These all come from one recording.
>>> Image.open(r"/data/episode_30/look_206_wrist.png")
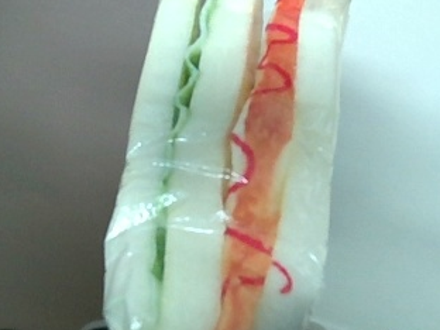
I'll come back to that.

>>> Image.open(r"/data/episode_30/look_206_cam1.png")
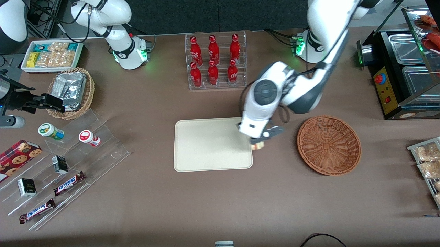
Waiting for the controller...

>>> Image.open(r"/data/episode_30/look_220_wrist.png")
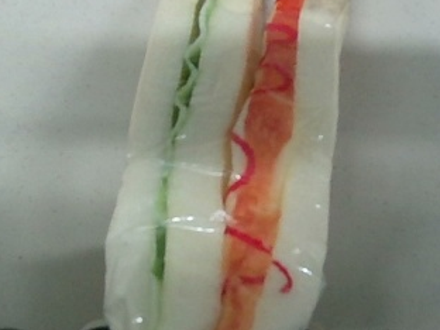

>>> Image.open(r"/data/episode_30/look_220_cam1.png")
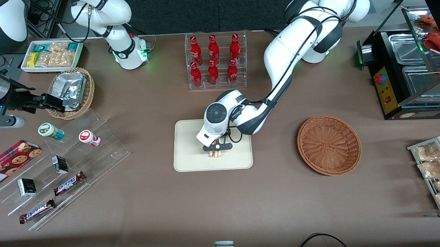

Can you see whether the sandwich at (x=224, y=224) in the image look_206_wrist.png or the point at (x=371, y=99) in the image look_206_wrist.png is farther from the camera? the point at (x=371, y=99) in the image look_206_wrist.png
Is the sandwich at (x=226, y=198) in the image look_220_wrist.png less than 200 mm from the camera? yes
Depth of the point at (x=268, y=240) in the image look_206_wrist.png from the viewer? 108 mm
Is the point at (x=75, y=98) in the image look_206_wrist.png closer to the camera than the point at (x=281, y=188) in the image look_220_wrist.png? no
